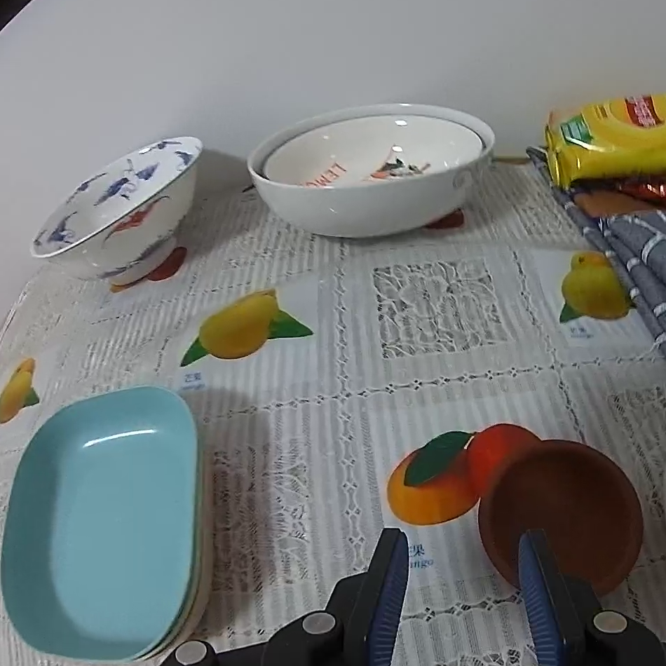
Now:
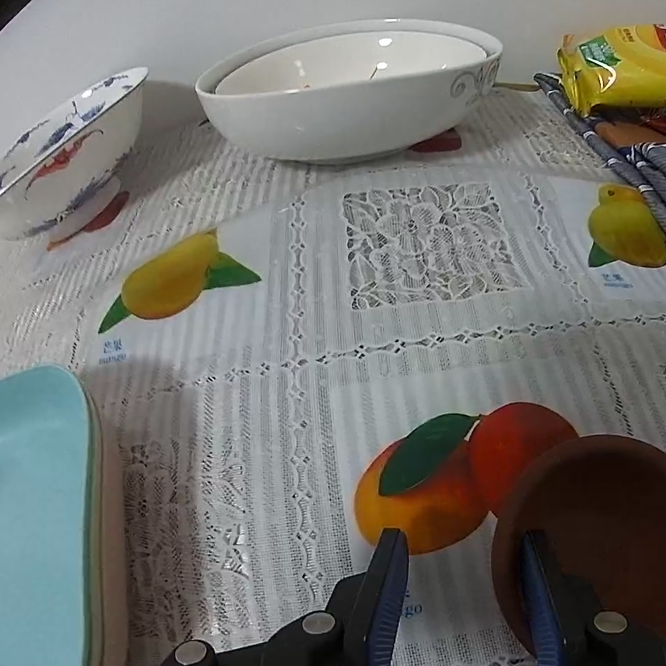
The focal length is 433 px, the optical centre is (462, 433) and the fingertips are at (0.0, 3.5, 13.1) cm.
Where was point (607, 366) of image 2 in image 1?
[569, 397]
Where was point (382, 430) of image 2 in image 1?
[406, 442]
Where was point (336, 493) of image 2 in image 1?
[374, 484]
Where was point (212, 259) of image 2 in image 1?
[273, 315]
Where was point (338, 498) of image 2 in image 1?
[375, 487]
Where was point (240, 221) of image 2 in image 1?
[292, 285]
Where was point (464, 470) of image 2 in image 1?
[463, 469]
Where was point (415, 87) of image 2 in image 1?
[424, 183]
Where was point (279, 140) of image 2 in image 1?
[318, 220]
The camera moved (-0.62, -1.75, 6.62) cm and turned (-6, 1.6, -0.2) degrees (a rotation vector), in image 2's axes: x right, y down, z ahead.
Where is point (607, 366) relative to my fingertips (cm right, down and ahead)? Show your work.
Same point in image 1: (569, 397)
Lens distortion: too large to triangulate
Depth: about 17.0 cm
Right of the camera: about 6.0 cm
Down from the camera: about -2.8 cm
Offset = (right, down, depth) - fingertips = (6.0, -2.8, 17.0) - (0.0, 3.5, 13.1) = (6.0, -6.3, 3.9) cm
Between the fingers? no
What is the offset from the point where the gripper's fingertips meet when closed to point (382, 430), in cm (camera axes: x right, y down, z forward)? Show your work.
Same point in image 1: (406, 442)
Lens distortion: small
With the camera's turn undone = (406, 442) rotated by (6, -1.6, 0.2) degrees = (393, 396)
Disparity in y = 396 - 430 = -34 px
Pixels from centre = 396 - 433 = -37 px
Depth = (focal length * move down - pixels from centre * move ahead) / disparity = (433 * (-1.75) - (-37) * 6.62) / (-34) = (-757.75 - (-244.94)) / (-34) = -512.81 / (-34) = 15.1 cm
Right of the camera = (x - centre x) * depth / focal length = (382 - 462) * 15.1 / 433 = -2.8 cm
Down from the camera = (y - centre y) * depth / focal length = (430 - 433) * 15.1 / 433 = -0.1 cm
Offset = (right, down, depth) - fingertips = (-2.8, -0.1, 15.1) - (0.0, 3.5, 13.1) = (-2.8, -3.6, 2.0) cm
Between the fingers? no
